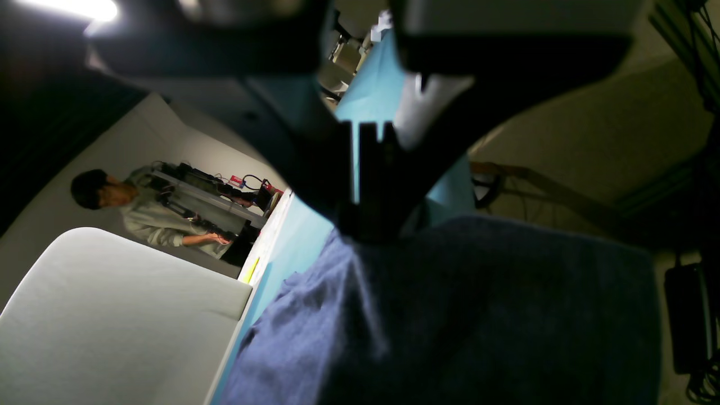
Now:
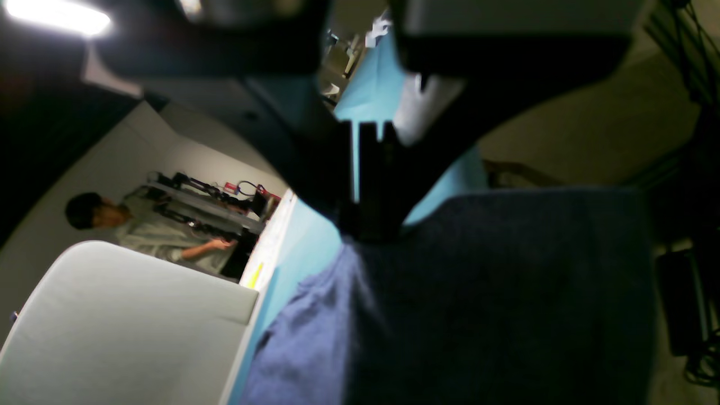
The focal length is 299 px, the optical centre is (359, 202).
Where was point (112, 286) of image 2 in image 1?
[103, 273]
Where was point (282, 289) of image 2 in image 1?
[272, 285]
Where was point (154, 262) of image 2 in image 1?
[148, 252]
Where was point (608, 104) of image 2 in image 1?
[621, 110]
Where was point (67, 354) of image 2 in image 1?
[55, 340]
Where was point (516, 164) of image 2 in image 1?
[523, 168]
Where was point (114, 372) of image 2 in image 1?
[100, 361]
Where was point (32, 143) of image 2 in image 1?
[40, 129]
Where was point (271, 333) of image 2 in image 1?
[256, 330]
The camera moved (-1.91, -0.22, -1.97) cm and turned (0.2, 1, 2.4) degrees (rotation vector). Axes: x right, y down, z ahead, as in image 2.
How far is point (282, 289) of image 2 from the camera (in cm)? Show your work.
In image 1: (272, 285)
Lens distortion: small
Without the rotation = (272, 285) rotated by (-0.2, -1, -2.4) degrees = (270, 290)
Disparity in x = 270 - 282 = -12 px
Pixels from centre = 270 - 359 = -89 px
Depth = (focal length * move right - pixels from centre * move ahead) / disparity = (299 * (-1.91) - (-89) * (-1.97)) / (-12) = (-571.09 - 175.33) / (-12) = -746.42 / (-12) = 62.2 cm
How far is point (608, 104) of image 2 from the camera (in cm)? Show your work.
In image 1: (621, 110)
Lens distortion: small
Without the rotation = (621, 110) rotated by (-0.2, -1, -2.4) degrees = (608, 102)
Disparity in y = 102 - 104 = -2 px, too small to triangulate
Estimated depth ≈ 94.9 cm
